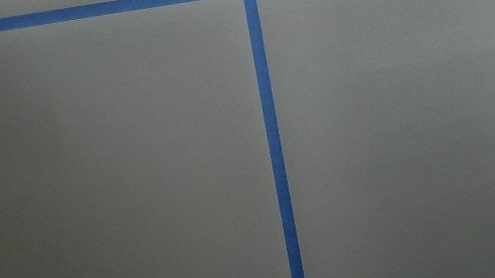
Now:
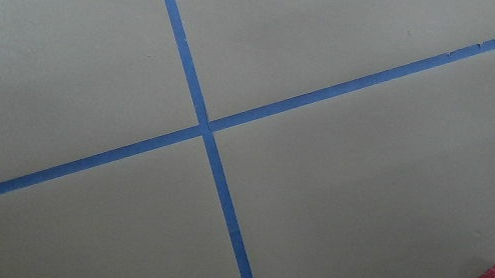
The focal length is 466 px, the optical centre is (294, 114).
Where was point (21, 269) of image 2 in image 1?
[29, 114]
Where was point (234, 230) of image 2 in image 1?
[268, 102]
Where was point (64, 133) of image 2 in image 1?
out of view
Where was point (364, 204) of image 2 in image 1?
[412, 92]
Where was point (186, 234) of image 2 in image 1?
[215, 99]
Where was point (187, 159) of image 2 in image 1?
[224, 18]
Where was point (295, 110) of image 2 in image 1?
out of view
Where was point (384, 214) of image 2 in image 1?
[432, 106]
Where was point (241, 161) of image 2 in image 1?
[284, 28]
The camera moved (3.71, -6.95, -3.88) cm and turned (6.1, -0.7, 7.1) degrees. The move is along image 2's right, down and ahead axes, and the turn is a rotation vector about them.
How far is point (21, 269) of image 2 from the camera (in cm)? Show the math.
Match in image 1: (29, 114)
Lens distortion: small
Without the rotation = (29, 114) rotated by (-6.1, 0.7, -7.1) degrees = (39, 196)
Disparity in y = 196 - 269 = -73 px
Pixels from centre = 196 - 114 = 82 px
Depth = (focal length * move down - pixels from centre * move ahead) / disparity = (466 * (-6.95) - 82 * (-3.88)) / (-73) = (-3238.7 - (-318.16)) / (-73) = -2920.54 / (-73) = 40.0 cm
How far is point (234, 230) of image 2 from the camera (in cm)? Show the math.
Match in image 1: (268, 102)
Lens distortion: small
Without the rotation = (268, 102) rotated by (-6.1, 0.7, -7.1) degrees = (275, 155)
Disparity in y = 155 - 230 = -75 px
Pixels from centre = 155 - 114 = 41 px
Depth = (focal length * move down - pixels from centre * move ahead) / disparity = (466 * (-6.95) - 41 * (-3.88)) / (-75) = (-3238.7 - (-159.08)) / (-75) = -3079.62 / (-75) = 41.1 cm
